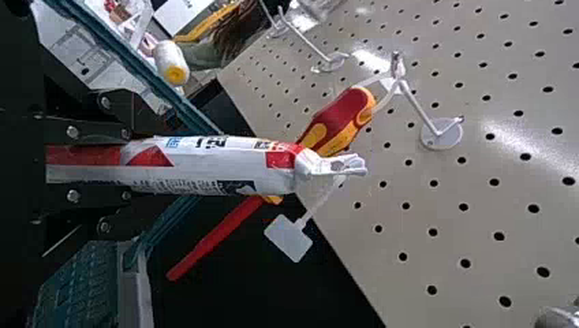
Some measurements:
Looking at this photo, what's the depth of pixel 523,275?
7.3in
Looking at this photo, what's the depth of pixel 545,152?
8.4in
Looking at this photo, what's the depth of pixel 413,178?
10.0in
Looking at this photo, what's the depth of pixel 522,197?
8.1in
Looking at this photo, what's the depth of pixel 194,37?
16.9in
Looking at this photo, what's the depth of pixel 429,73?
11.9in
